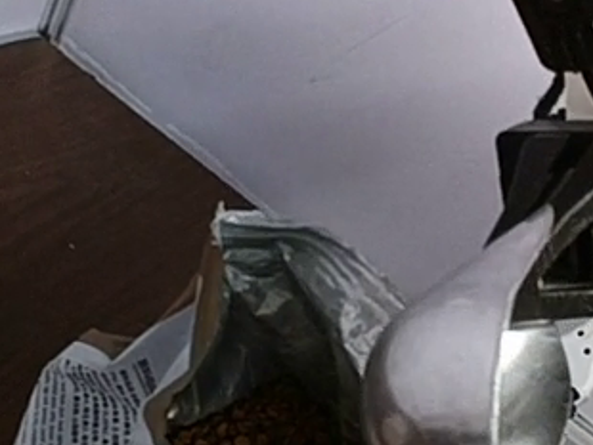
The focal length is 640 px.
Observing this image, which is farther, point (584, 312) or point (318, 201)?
point (318, 201)

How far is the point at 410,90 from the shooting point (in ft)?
2.361

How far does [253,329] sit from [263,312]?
15 millimetres

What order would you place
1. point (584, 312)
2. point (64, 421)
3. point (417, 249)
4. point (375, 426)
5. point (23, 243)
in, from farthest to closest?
point (417, 249), point (23, 243), point (64, 421), point (584, 312), point (375, 426)

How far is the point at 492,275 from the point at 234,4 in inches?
28.04

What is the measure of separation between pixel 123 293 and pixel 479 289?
492 mm

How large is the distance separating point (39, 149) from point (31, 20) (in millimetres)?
298

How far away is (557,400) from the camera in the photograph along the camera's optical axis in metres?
0.159

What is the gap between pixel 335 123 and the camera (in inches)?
30.37

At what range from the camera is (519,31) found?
2.118 ft

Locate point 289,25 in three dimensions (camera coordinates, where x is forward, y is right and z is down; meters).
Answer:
(0.752, -0.010, -0.237)

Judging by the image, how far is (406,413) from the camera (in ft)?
0.374

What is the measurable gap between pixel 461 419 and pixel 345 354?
0.168 meters

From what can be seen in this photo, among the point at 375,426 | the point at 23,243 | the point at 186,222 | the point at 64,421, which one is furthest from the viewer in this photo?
the point at 186,222

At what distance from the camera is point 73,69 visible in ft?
2.666

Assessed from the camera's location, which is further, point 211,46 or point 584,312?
point 211,46

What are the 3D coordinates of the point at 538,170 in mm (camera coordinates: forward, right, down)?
(211, 83, -18)

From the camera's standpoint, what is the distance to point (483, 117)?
695mm

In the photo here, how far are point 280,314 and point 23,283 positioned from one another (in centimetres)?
31.8

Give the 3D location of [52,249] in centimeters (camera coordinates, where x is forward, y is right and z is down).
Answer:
(56.7, -22.6, 2.4)

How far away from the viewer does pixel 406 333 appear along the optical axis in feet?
0.406

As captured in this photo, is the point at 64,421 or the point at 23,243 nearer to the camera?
the point at 64,421

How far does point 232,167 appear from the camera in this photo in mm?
850
